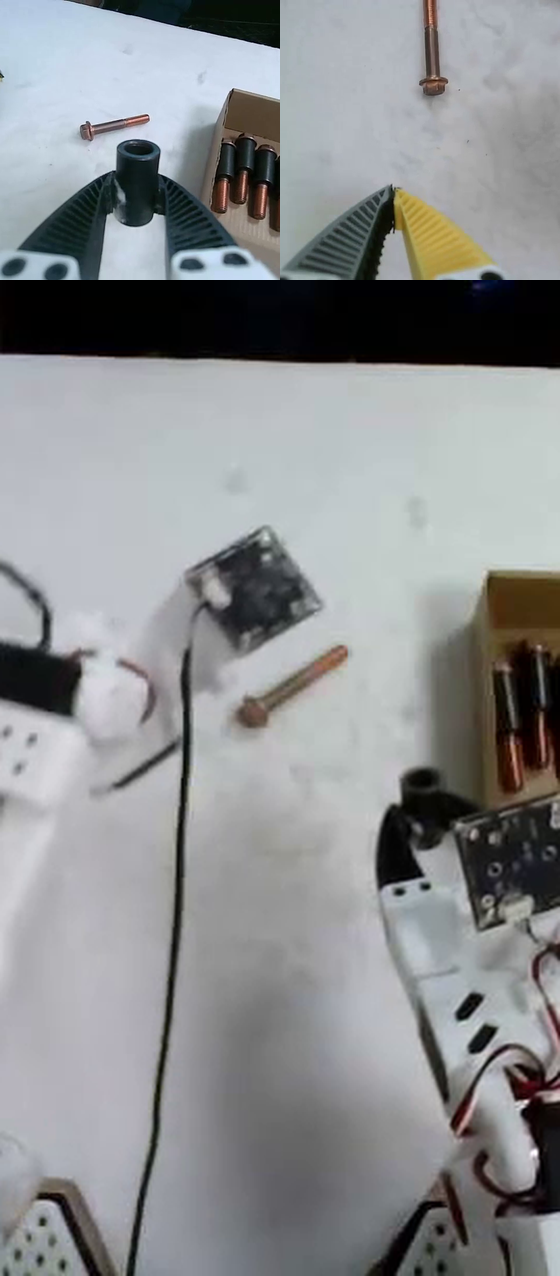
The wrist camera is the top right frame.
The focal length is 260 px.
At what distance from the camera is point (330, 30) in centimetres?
22.0

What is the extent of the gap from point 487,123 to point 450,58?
2.17 inches

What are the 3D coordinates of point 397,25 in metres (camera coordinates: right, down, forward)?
(-0.018, -0.089, 0.205)

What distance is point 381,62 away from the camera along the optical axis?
0.209 meters

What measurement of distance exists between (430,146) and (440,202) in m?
0.044

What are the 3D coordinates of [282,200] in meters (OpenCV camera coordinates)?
(-0.127, 0.056, 0.238)

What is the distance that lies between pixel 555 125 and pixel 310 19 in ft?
0.695

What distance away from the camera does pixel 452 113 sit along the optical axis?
0.197m

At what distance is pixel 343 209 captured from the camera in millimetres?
222

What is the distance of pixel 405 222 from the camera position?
4.12 inches

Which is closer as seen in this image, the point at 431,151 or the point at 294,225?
the point at 431,151

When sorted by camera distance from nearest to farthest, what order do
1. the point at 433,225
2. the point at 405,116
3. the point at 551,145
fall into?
the point at 433,225 < the point at 551,145 < the point at 405,116

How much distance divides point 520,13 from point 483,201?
0.133 m

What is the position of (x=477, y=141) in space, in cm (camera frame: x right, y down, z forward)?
(4.2, 0.1, 19.3)

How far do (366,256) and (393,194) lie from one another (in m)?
0.040

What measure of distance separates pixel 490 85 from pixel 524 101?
0.085ft

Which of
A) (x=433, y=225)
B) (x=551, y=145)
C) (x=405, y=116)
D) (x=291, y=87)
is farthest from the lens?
(x=291, y=87)

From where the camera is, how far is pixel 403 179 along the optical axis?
0.684 feet

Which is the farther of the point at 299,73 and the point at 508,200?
the point at 299,73

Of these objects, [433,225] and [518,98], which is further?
[518,98]

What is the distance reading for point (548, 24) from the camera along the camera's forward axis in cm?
17.9

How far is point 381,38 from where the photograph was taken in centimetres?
20.9
